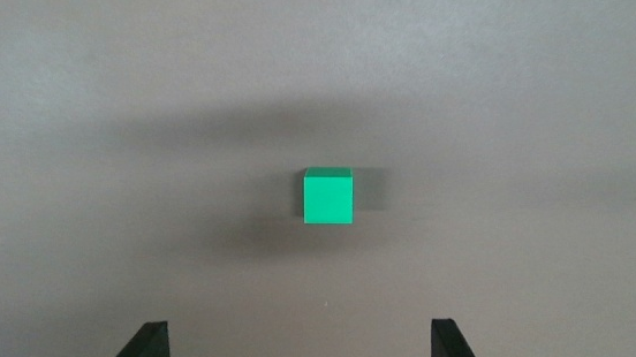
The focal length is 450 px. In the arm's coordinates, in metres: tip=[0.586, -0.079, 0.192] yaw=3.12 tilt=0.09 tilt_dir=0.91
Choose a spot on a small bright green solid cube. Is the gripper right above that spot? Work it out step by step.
Small bright green solid cube: pixel (328, 185)
Going straight down, the gripper lands at: (325, 204)
Offset right in the picture ≈ 0.003 m
Offset up in the picture ≈ 0.014 m
Picture right, in the arm's axes = (cos(yaw), sin(yaw)) = (cos(3.12), sin(3.12)) = (-1.000, 0.022)
Picture up, in the arm's axes = (-sin(yaw), cos(yaw)) = (-0.022, -1.000)
Move = offset right × picture right + offset up × picture up = 0.003 × (-1.000, 0.022) + 0.014 × (-0.022, -1.000) = (-0.003, -0.014) m
Target = tip + move = (0.586, -0.079) + (-0.003, -0.014) = (0.583, -0.093) m
Length of the move = √((-0.003)² + (-0.014)²) = 0.014 m
Lined up (within 0.02 m)? 0.014 < 0.02, so yes
